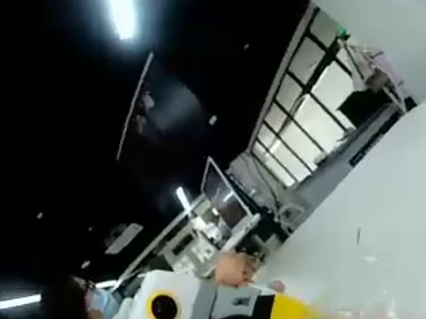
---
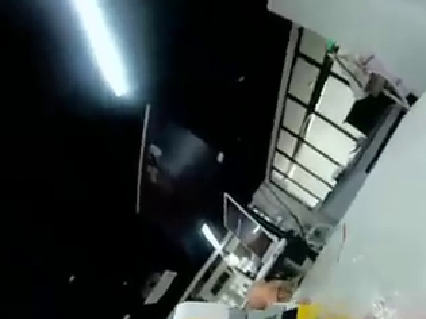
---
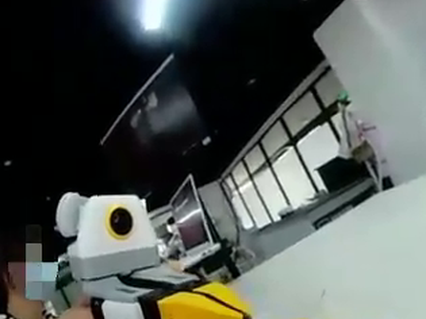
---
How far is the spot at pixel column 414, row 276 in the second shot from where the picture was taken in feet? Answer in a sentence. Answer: In camera coordinates, the spot at pixel column 414, row 276 in the second shot has a depth of 0.7 ft.
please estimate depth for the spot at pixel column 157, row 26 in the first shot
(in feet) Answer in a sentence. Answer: The distance between the lens and the spot at pixel column 157, row 26 in the first shot is 8.1 ft.
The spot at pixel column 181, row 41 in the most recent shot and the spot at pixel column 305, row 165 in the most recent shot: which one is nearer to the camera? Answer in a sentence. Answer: The nearer to the camera, of the spot at pixel column 181, row 41 in the most recent shot and the spot at pixel column 305, row 165 in the most recent shot, is the spot at pixel column 181, row 41 in the most recent shot.
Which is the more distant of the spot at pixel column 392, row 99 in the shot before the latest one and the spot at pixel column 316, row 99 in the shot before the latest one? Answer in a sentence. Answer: Between the spot at pixel column 316, row 99 in the shot before the latest one and the spot at pixel column 392, row 99 in the shot before the latest one, the one that lies farther from the camera is the spot at pixel column 316, row 99 in the shot before the latest one.
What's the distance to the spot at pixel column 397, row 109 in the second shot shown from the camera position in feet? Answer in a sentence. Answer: The spot at pixel column 397, row 109 in the second shot shown appears at a camera distance of 7.8 ft.
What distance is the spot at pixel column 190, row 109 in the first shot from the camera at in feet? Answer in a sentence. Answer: The distance between the lens and the spot at pixel column 190, row 109 in the first shot is 2.9 ft.
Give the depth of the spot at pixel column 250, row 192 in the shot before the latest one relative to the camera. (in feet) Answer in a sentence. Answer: The depth of the spot at pixel column 250, row 192 in the shot before the latest one is 18.8 ft.
